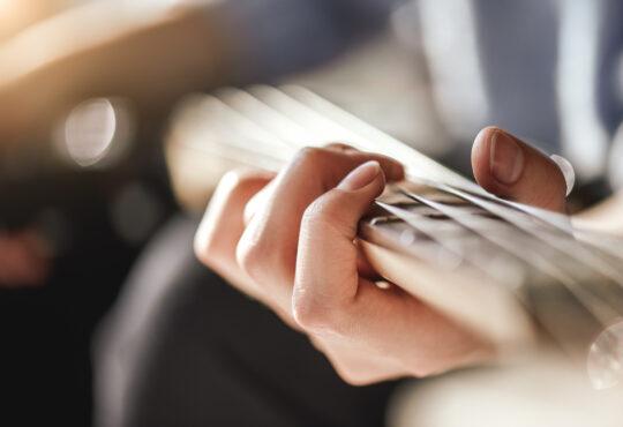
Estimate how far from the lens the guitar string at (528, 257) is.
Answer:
The guitar string at (528, 257) has a depth from the camera of 27.6 cm.
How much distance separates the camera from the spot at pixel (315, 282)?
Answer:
As far as I can tell, the spot at pixel (315, 282) is 33.1 cm from the camera.
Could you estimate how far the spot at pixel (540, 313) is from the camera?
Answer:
Seen from the camera, the spot at pixel (540, 313) lies at a depth of 27.0 cm.
